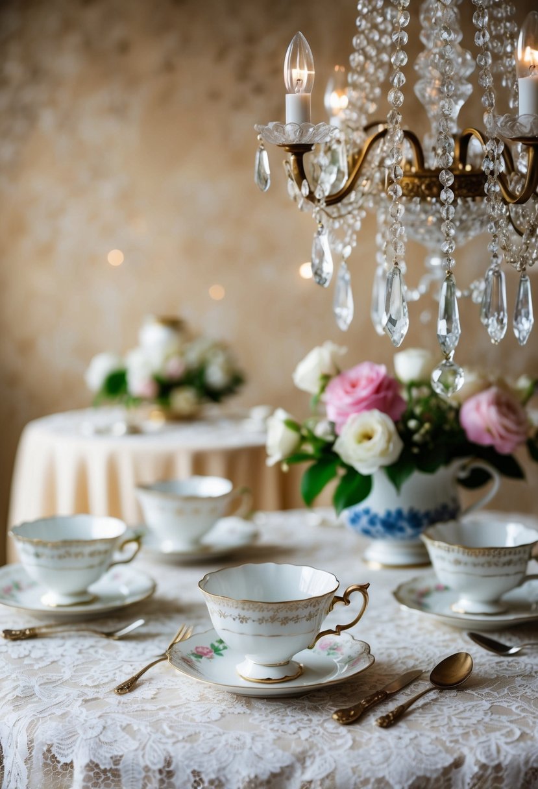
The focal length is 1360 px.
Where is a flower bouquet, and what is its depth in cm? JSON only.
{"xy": [167, 371], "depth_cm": 243.4}
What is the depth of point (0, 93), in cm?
283.2
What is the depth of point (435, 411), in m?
1.287
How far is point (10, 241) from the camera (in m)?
2.886
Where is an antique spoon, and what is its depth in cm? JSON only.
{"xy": [439, 682], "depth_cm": 98.9}
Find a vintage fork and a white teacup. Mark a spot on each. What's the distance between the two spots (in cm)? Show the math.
Vintage fork: at (164, 656), depth: about 103.9 cm
White teacup: at (274, 614), depth: about 94.9 cm
Difference in the image plane: about 9.6 cm
Depth difference = 103.9 - 94.9 = 9.0 cm
Total distance = sqrt(difference in the image plane^2 + depth difference^2) = sqrt(9.6^2 + 9.0^2) = 13.2 cm
